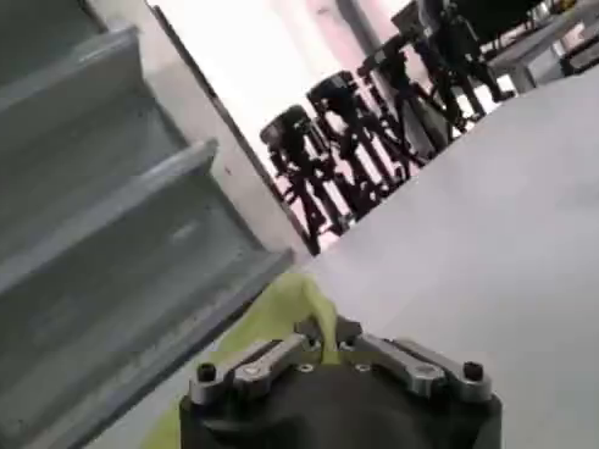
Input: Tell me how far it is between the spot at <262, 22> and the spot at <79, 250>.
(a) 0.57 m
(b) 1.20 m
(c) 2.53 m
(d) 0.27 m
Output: (b) 1.20 m
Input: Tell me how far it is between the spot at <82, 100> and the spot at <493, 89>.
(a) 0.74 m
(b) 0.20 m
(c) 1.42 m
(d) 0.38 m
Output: (c) 1.42 m
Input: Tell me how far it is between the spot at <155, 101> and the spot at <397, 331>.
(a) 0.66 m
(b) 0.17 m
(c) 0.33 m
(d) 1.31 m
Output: (d) 1.31 m
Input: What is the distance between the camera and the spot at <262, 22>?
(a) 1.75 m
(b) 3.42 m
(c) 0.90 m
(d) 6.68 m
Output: (a) 1.75 m
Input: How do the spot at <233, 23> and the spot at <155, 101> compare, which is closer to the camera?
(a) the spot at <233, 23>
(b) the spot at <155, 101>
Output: (b) the spot at <155, 101>
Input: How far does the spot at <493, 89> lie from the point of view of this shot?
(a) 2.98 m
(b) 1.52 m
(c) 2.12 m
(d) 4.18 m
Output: (b) 1.52 m
